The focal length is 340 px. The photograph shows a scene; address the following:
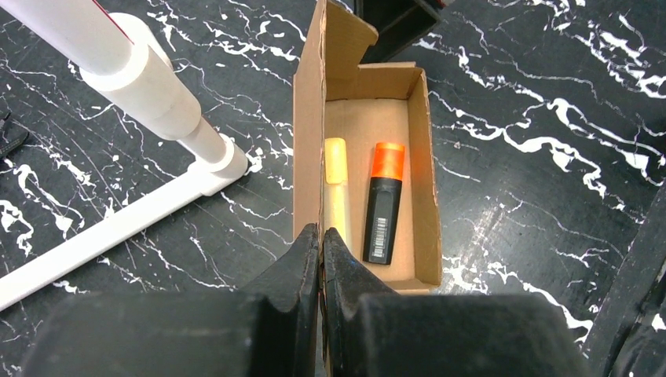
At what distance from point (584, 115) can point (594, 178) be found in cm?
5.9

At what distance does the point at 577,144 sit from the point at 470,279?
15.6cm

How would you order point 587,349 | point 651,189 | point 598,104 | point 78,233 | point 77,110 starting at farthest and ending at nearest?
point 77,110
point 78,233
point 598,104
point 651,189
point 587,349

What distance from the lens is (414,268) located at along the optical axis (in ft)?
0.961

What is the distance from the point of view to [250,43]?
357mm

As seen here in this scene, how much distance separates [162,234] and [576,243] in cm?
36.9

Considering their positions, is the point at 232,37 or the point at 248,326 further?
the point at 232,37

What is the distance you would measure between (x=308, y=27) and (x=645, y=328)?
0.403m

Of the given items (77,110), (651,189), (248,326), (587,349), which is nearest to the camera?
(248,326)

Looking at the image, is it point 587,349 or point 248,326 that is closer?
point 248,326

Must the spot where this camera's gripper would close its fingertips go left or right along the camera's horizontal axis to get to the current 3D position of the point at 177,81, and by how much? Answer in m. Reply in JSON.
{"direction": "left", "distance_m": 0.080}

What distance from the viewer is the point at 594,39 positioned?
322 millimetres

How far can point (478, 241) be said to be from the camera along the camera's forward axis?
0.957 ft

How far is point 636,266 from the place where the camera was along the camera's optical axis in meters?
0.277

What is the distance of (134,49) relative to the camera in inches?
6.11

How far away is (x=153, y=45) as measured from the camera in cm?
18.7

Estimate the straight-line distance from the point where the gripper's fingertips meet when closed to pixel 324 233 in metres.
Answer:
0.010

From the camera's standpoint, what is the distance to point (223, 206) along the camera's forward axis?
12.60 inches

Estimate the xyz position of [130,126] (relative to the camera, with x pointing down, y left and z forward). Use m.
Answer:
(-0.068, 0.203, 0.349)

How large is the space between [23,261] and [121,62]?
0.977ft

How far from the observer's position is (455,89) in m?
0.324

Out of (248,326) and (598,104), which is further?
(598,104)

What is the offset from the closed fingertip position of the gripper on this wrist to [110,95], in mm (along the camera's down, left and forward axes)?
(-63, 100, 10)

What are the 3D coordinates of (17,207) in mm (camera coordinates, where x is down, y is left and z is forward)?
(16, 314, 341)

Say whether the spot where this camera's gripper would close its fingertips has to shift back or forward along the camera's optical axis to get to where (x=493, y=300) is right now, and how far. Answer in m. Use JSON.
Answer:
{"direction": "back", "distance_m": 0.116}

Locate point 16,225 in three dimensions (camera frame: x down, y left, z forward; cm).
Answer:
(3.4, 31.2, 33.6)

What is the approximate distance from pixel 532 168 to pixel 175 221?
0.331 m
